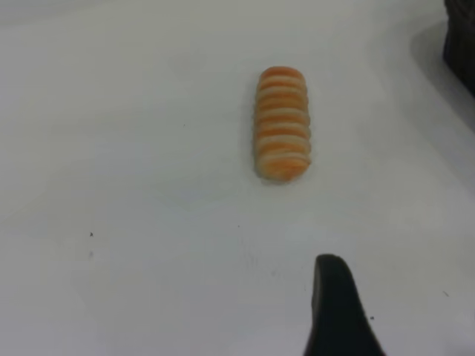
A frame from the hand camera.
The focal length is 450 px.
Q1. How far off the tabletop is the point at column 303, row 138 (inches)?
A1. 1.4 inches

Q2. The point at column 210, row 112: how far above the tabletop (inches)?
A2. 0.0 inches

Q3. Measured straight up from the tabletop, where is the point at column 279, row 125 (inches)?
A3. 1.5 inches

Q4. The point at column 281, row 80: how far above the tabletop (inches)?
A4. 1.6 inches

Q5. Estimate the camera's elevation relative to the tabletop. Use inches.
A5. 18.4 inches

